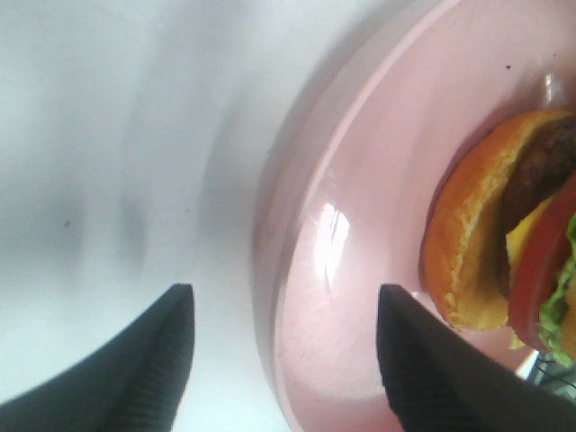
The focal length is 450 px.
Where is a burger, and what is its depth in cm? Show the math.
Position in the image: (499, 263)
Edge pixels: (498, 125), (498, 327)
Size in the image = 327 - 125 = 202 px
Real size ~ 9.0 cm
Depth = focal length * real size / size in the image = 450 * 9.0 / 202 = 20.0 cm
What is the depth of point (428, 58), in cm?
17.2
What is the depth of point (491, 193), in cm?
17.6
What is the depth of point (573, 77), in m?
0.208
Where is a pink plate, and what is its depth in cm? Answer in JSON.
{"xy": [453, 67], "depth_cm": 18.1}
